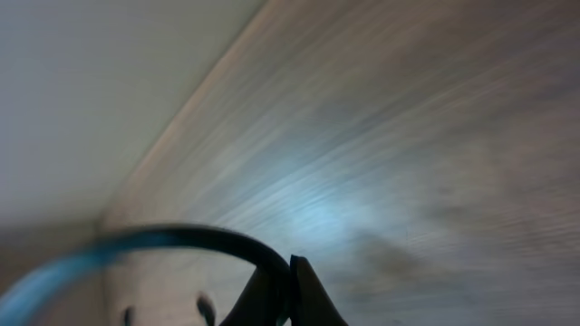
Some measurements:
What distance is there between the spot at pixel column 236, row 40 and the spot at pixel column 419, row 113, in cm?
About 30.4 centimetres.
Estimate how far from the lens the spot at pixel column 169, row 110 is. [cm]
About 57.1 centimetres.
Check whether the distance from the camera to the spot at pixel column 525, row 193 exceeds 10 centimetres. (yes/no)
Yes.
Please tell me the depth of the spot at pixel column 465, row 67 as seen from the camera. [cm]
About 23.9 centimetres.
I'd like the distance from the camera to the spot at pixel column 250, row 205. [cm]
About 42.5 centimetres.
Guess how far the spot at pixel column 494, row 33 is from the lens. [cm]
About 22.6 centimetres.
